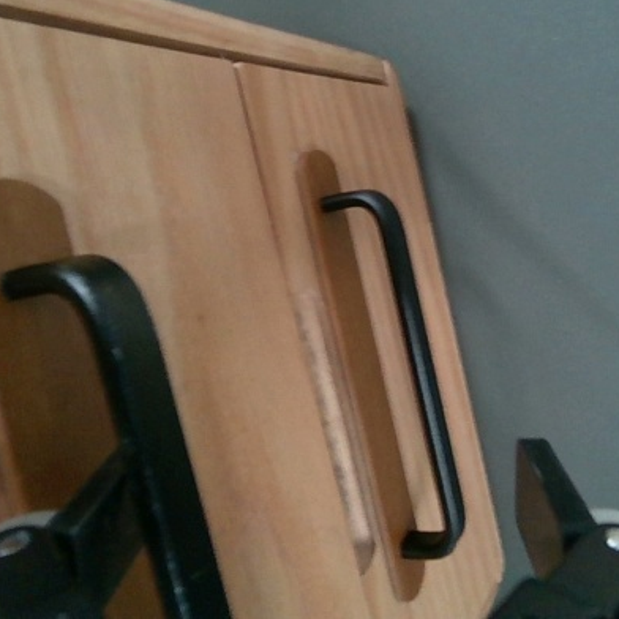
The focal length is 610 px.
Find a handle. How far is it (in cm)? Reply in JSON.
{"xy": [93, 283], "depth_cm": 11.6}
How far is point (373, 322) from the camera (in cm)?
27.9
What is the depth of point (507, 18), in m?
0.352
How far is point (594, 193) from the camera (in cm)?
34.9
